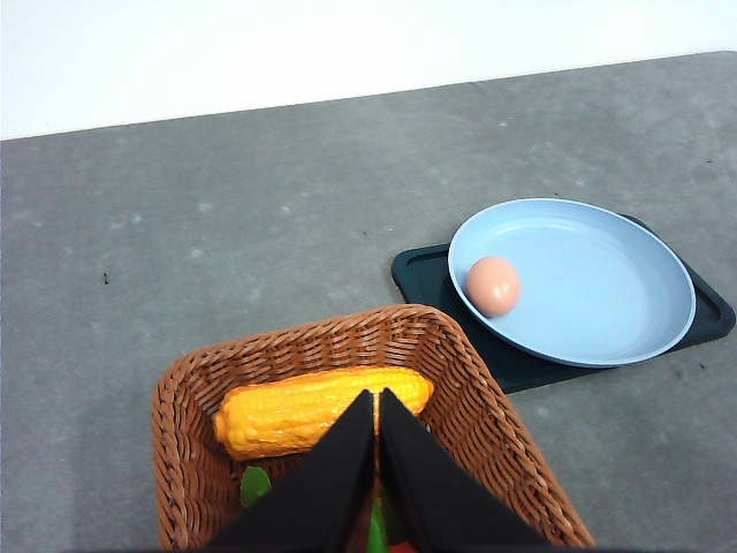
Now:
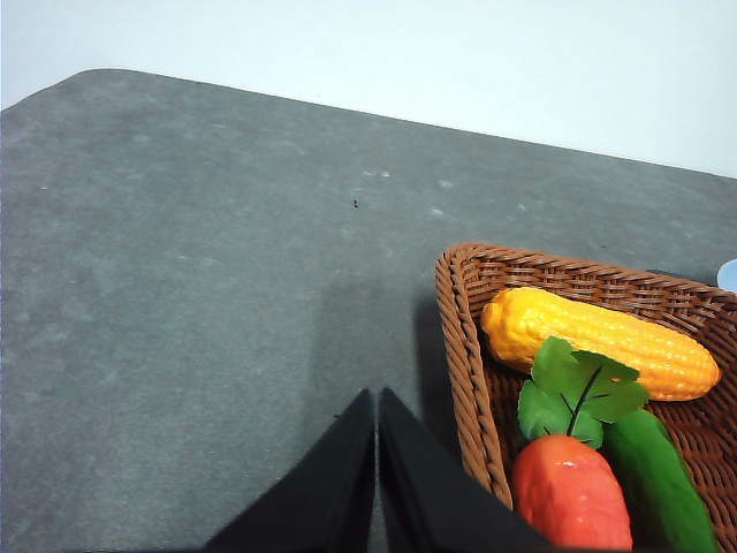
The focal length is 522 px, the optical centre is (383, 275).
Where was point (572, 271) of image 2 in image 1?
[295, 341]
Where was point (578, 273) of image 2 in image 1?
[301, 340]
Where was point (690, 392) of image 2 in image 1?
hidden
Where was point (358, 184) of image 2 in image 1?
[107, 247]
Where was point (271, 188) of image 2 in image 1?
[6, 296]
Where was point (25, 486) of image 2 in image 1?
out of view
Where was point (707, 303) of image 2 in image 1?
[416, 323]
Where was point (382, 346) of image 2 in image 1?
[145, 466]
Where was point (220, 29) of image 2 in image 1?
out of view
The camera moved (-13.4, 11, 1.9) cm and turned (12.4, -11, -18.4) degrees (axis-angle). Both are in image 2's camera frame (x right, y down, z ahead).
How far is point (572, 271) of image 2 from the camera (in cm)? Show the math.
In image 1: (295, 341)
Lens distortion: small
Corrected for the turn = (295, 341) rotated by (-12.4, 11, 18.4) degrees = (358, 440)
Shift in x = 358 - 572 = -214 px
Pixels from centre = 358 - 383 = -25 px
Depth = (focal length * move right - pixels from centre * move ahead) / shift = (522 * (-13.4) - (-25) * 1.9) / (-214) = (-6994.8 - (-47.5)) / (-214) = -6947.3 / (-214) = 32.5 cm
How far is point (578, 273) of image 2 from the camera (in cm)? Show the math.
In image 1: (301, 340)
Lens distortion: small
Corrected for the turn = (301, 340) rotated by (-12.4, 11, 18.4) degrees = (364, 442)
Shift in x = 364 - 578 = -214 px
Pixels from centre = 364 - 383 = -19 px
Depth = (focal length * move right - pixels from centre * move ahead) / shift = (522 * (-13.4) - (-19) * 1.9) / (-214) = (-6994.8 - (-36.1)) / (-214) = -6958.7 / (-214) = 32.5 cm
